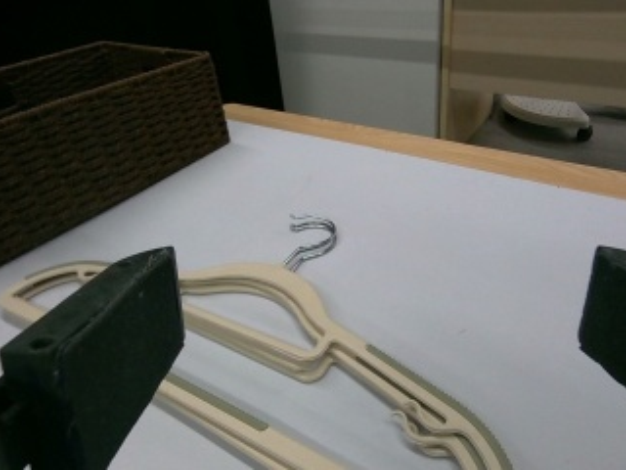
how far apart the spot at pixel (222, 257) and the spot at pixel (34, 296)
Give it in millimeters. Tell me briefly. About 163 mm.
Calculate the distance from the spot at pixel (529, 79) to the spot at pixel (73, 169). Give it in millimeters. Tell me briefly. Looks like 1352 mm.
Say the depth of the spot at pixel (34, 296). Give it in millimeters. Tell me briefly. 385 mm from the camera.
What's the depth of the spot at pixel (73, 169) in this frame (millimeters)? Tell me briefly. Around 450 mm.
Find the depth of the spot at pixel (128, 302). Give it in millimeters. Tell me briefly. 74 mm from the camera.
